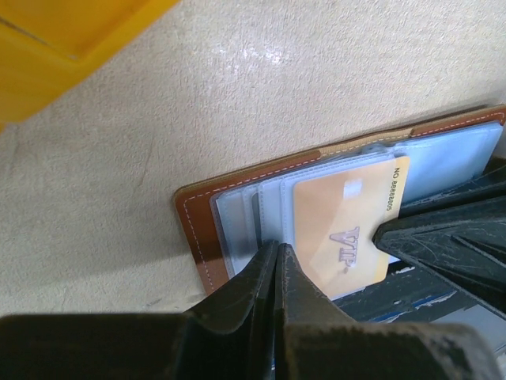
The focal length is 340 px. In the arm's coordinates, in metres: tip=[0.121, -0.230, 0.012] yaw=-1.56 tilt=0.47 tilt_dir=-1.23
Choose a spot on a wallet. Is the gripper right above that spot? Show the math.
Wallet: at (221, 203)
Going straight down, the gripper lands at: (268, 233)
Offset right in the image ≈ -0.020 m
Offset up in the image ≈ 0.030 m
Image right, in the arm's axes = (cos(yaw), sin(yaw)) = (cos(-1.56), sin(-1.56)) = (0.011, -1.000)
Image up, in the arm's axes = (-sin(yaw), cos(yaw)) = (1.000, 0.011)
Move = offset right · image right + offset up · image up = -0.020 · (0.011, -1.000) + 0.030 · (1.000, 0.011) = (0.030, 0.020) m
New position = tip + move = (0.121, -0.230) + (0.030, 0.020) = (0.151, -0.210) m
Length of the move = √(0.030² + 0.020²) = 0.036 m
Lined up (within 0.02 m)? 0.036 ≥ 0.02, so no
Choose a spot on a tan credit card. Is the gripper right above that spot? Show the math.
Tan credit card: at (347, 201)
Going straight down, the gripper lands at: (268, 233)
Offset right in the image ≈ 0.033 m
Offset up in the image ≈ 0.016 m
Image right, in the arm's axes = (cos(yaw), sin(yaw)) = (cos(-1.56), sin(-1.56)) = (0.011, -1.000)
Image up, in the arm's axes = (-sin(yaw), cos(yaw)) = (1.000, 0.011)
Move = offset right · image right + offset up · image up = 0.033 · (0.011, -1.000) + 0.016 · (1.000, 0.011) = (0.016, -0.033) m
New position = tip + move = (0.121, -0.230) + (0.016, -0.033) = (0.137, -0.263) m
Length of the move = √(0.016² + (-0.033)²) = 0.037 m
Lined up (within 0.02 m)? 0.037 ≥ 0.02, so no
